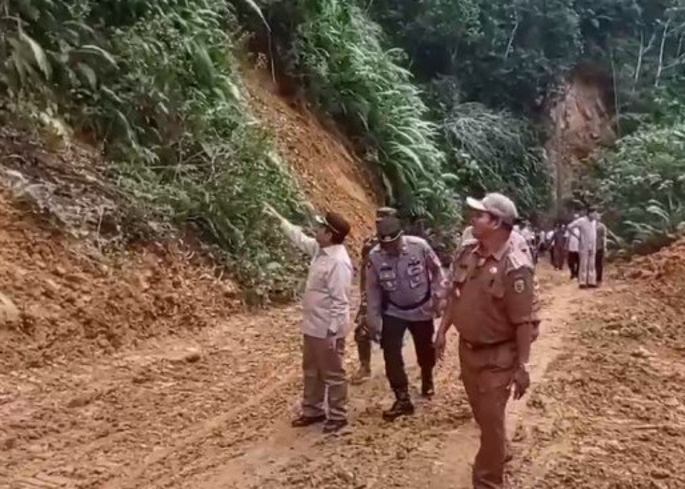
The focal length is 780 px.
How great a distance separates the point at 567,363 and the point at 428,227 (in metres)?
8.31

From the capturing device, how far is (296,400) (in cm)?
620

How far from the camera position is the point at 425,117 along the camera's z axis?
19868 millimetres

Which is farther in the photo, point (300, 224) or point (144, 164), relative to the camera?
point (300, 224)

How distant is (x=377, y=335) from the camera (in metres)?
5.85

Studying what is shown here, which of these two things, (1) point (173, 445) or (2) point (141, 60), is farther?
(2) point (141, 60)

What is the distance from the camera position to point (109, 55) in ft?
30.5

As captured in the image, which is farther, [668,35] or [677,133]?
[668,35]

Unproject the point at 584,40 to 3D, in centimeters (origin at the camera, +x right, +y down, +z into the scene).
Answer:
(841, -709, 2690)

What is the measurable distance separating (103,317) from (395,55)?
13919 mm

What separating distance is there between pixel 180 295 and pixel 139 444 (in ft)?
9.86

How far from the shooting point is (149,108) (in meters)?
9.65

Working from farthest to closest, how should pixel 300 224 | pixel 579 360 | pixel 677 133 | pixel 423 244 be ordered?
pixel 677 133 → pixel 300 224 → pixel 579 360 → pixel 423 244

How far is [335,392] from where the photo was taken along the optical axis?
5.54 m

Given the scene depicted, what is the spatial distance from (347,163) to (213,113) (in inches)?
179

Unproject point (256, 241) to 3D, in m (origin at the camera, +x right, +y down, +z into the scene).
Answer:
(-1.06, -0.03, 9.72)

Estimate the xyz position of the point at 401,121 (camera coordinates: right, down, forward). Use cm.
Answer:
(122, -252, 1602)

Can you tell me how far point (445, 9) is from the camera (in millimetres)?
20719

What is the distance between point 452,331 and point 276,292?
87.0 inches

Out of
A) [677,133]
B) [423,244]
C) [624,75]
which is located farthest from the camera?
[624,75]

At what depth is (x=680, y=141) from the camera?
1908cm

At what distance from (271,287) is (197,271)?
111 centimetres

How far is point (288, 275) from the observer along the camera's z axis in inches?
389
